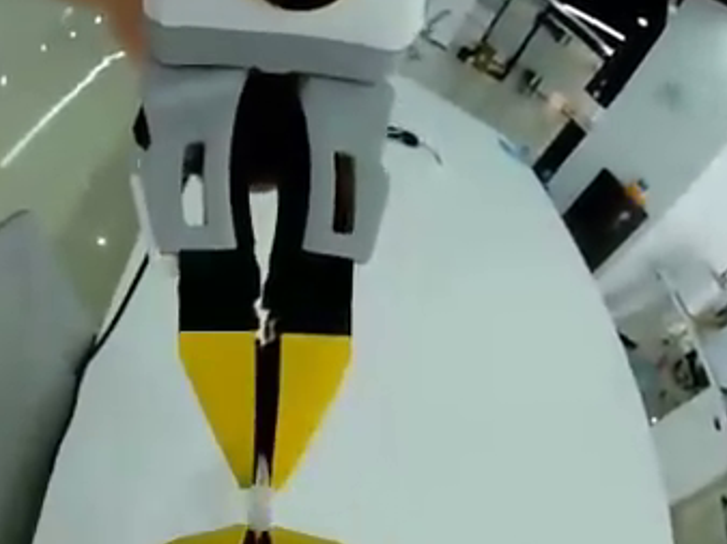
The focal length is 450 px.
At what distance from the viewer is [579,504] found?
0.63m

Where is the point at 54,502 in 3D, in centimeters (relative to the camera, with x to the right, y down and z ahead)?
(-24.5, 19.1, 27.4)

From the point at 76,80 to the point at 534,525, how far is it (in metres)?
3.08

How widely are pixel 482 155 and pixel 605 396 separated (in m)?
0.87

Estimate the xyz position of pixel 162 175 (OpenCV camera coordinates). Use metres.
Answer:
(-0.058, -0.030, 0.124)

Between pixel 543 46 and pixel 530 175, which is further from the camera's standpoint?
pixel 543 46

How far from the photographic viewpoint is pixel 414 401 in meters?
0.58

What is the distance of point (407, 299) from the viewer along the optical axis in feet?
2.32

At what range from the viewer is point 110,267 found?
5.213ft

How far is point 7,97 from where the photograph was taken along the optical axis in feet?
6.13

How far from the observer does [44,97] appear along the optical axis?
2016 millimetres

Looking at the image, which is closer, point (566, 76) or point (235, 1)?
point (235, 1)

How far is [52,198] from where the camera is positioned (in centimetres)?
163.9

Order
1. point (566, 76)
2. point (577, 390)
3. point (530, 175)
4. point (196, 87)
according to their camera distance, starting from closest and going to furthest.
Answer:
point (196, 87)
point (577, 390)
point (530, 175)
point (566, 76)

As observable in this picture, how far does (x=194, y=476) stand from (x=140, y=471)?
51 millimetres

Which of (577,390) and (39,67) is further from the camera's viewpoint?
(39,67)

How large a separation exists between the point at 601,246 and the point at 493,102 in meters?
3.93

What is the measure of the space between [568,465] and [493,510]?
0.766ft

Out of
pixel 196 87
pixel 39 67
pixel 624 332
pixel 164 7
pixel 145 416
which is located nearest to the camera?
pixel 164 7

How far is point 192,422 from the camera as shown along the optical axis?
0.40 m

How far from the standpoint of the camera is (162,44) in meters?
0.11

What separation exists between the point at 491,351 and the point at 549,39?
6.72 metres

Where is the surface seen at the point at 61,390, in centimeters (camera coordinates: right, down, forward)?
(-28.0, 11.1, 34.8)
